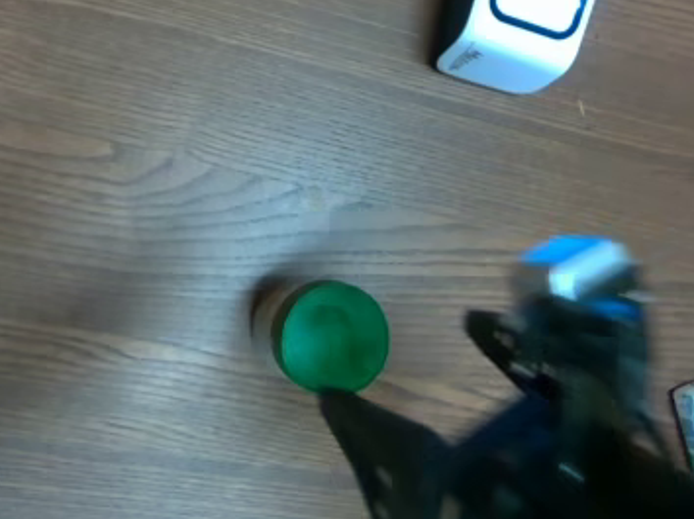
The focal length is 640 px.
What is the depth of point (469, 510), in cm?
23.2
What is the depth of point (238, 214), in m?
0.446
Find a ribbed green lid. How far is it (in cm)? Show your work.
Location: (330, 333)
Opposite edges: (273, 335), (387, 335)
Apparent size = 387 - 273 = 114 px
Real size ≈ 6.7 cm
Distance from the camera = focal length × real size / apparent size = 640 × 6.7 / 114 = 37.6 cm
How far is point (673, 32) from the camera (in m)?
0.567
